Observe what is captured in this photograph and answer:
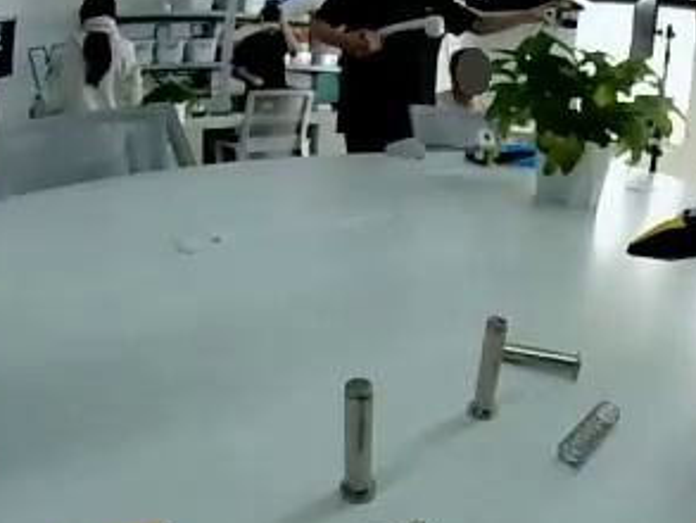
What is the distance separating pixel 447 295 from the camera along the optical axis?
1.455 feet

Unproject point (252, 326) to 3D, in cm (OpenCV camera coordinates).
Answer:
(-7.3, 4.8, 37.7)

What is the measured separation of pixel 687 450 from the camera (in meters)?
0.22

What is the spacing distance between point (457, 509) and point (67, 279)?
44.5cm

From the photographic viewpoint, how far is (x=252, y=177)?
1.03 metres

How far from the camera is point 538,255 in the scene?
57.3cm

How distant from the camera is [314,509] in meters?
0.20

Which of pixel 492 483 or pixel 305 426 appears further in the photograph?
pixel 305 426

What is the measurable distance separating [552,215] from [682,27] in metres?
5.27

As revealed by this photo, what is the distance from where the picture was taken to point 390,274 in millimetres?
492

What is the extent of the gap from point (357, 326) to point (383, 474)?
162 mm

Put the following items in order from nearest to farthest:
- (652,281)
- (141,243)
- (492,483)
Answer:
(492,483)
(652,281)
(141,243)

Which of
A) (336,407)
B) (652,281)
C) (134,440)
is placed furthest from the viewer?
(652,281)

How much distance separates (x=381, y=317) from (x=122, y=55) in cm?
249.1

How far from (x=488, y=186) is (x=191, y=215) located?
0.61 m

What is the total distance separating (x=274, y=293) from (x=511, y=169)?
3.447 ft

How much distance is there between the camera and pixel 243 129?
3.08 metres

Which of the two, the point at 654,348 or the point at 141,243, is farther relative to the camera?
the point at 141,243

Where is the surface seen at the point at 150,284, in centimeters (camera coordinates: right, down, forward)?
(-19.0, 1.8, 45.7)

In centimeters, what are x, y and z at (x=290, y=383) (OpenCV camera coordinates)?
(-3.7, 7.4, 30.3)

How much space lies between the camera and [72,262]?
51.3cm

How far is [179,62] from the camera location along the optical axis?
15.710 feet

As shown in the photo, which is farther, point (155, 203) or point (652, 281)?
point (155, 203)
